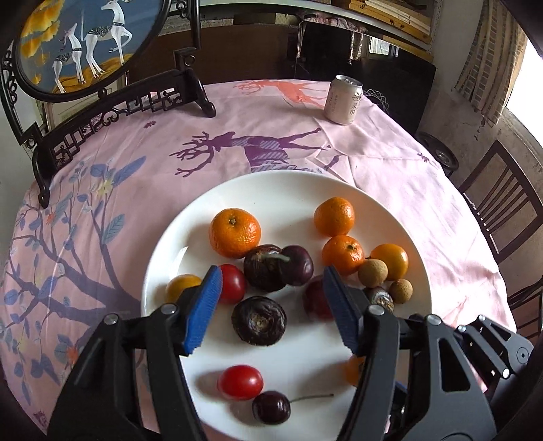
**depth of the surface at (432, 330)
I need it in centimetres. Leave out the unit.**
5.6

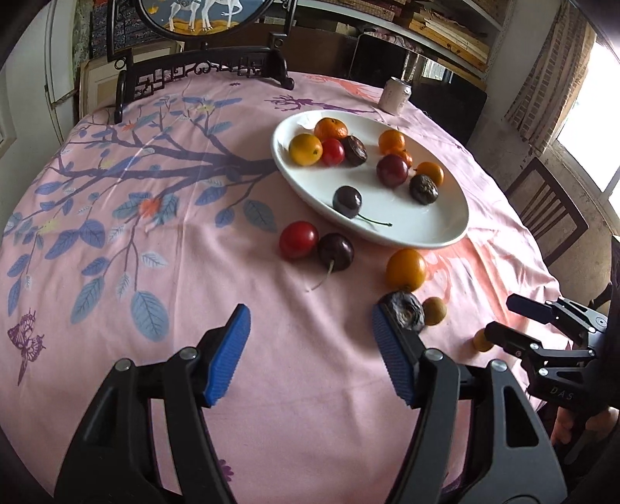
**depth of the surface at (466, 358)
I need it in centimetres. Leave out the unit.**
16.5

